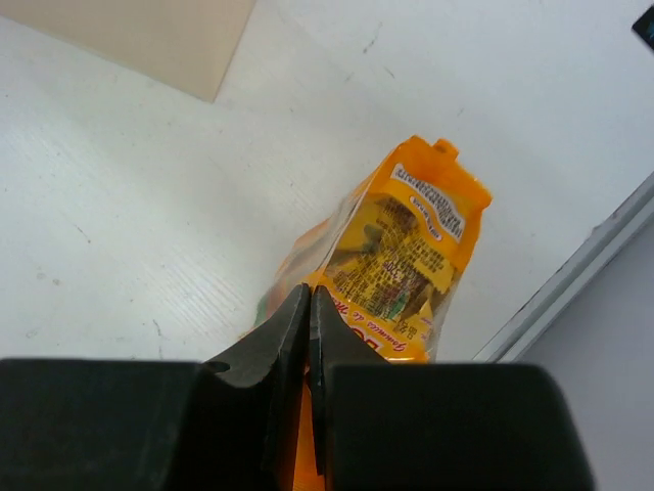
Camera distance of point (101, 19)? Measure in mm.

360

Check whether the distance from the camera to point (500, 284) is below 600 millimeters. Reply YES or NO.

YES

I'd like the distance from the camera to point (31, 160). Measure in mm.

366

Tell me the distance from the viewpoint to point (480, 175). Measure in mm.

377

Please tell me the depth of point (631, 166) as seen from the camera. Measure in mm.

382

